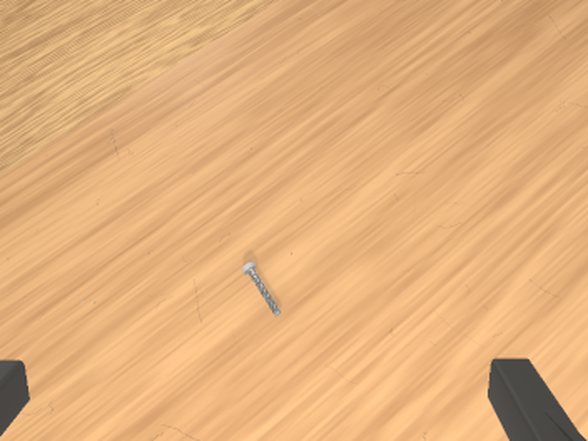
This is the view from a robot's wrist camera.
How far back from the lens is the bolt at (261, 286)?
Roughly 10.2 in
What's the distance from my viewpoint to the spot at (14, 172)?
Roughly 12.3 in
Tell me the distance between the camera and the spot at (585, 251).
Roughly 9.7 in
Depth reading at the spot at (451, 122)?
Roughly 11.0 in
